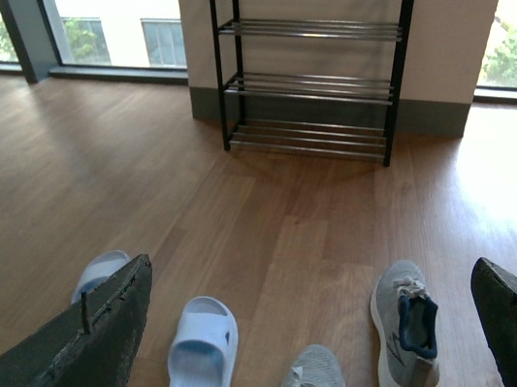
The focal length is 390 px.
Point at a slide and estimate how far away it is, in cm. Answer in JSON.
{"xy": [201, 352], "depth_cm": 58.0}
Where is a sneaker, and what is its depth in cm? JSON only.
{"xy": [406, 341], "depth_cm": 52.1}
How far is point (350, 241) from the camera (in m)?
0.843
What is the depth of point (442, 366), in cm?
61.4
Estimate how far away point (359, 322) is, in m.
0.680
